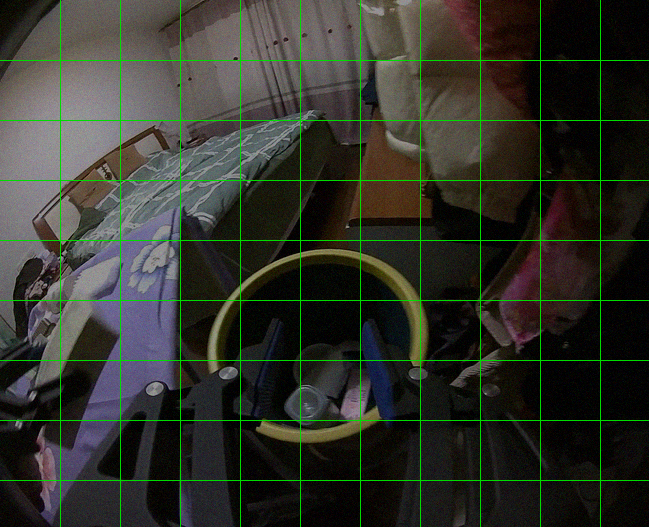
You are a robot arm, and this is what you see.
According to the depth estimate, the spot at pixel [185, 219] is 18.0 in from the camera.
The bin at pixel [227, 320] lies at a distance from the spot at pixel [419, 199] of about 21.1 in.
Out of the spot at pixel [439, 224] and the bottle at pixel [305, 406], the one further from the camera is the spot at pixel [439, 224].
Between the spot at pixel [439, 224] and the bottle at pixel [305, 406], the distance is 13.0 in.
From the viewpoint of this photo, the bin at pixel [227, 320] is 11.1 in away.
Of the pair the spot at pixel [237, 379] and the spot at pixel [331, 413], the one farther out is the spot at pixel [331, 413].
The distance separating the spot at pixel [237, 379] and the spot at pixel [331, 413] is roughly 10.5 in.
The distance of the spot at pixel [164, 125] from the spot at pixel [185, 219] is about 122.4 in.
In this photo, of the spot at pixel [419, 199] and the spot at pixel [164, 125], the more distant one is the spot at pixel [164, 125].
